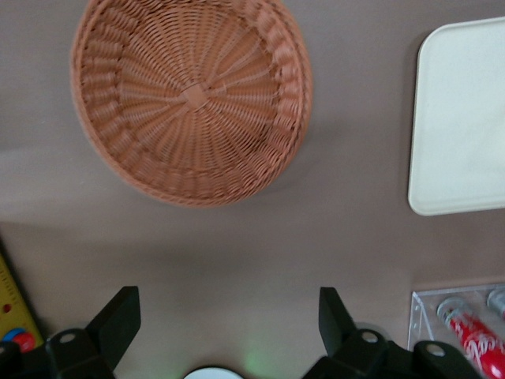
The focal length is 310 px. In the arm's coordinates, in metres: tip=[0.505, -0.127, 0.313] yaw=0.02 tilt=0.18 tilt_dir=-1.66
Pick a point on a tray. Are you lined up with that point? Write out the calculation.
Tray: pixel (461, 118)
Going straight down, the gripper lands at: (248, 160)
Gap right in the picture ≈ 0.304 m
Gap up in the picture ≈ 0.055 m
Picture right, in the arm's axes = (cos(yaw), sin(yaw)) = (cos(0.02), sin(0.02)) = (1.000, 0.020)
Picture up, in the arm's axes = (-sin(yaw), cos(yaw)) = (-0.020, 1.000)
Move = gap right × picture right + gap up × picture up = 0.304 × (1.000, 0.020) + 0.055 × (-0.020, 1.000) = (0.303, 0.061) m
Goal = tip + move = (0.505, -0.127) + (0.303, 0.061) = (0.808, -0.066) m
Length of the move = √(0.303² + 0.061²) = 0.309 m
Lined up (within 0.02 m)? 0.309 ≥ 0.02, so no
